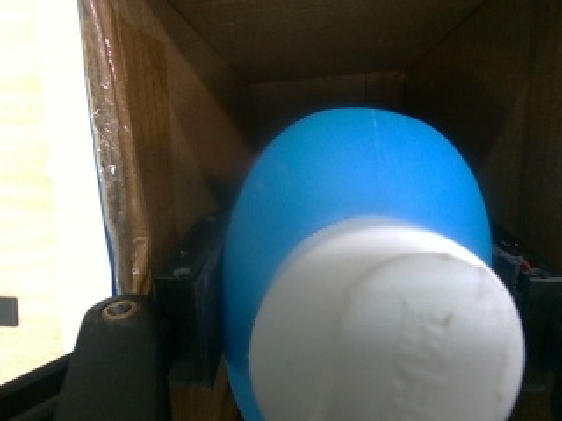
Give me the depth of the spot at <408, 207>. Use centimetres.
approx. 7.1 cm
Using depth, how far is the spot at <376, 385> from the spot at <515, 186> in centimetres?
approx. 5.7 cm
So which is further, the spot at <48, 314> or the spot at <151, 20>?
the spot at <48, 314>
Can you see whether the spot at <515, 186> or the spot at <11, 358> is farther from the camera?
the spot at <11, 358>
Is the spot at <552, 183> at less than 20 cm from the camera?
yes
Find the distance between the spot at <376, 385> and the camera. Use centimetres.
approx. 5.3 cm
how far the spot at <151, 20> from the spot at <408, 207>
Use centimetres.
approx. 6.0 cm
